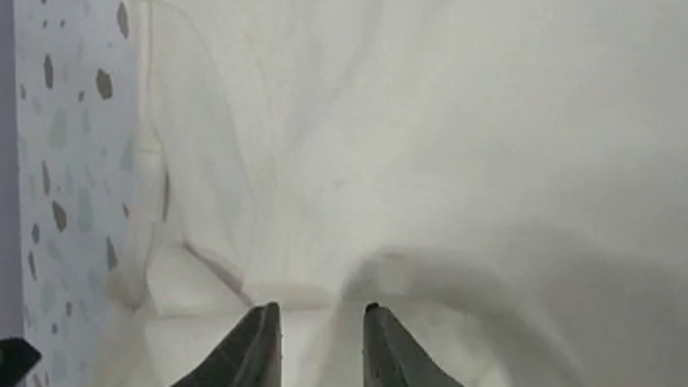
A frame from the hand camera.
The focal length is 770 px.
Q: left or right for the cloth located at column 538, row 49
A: Right.
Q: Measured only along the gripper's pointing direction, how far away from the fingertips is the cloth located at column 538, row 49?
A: 6.3 cm.
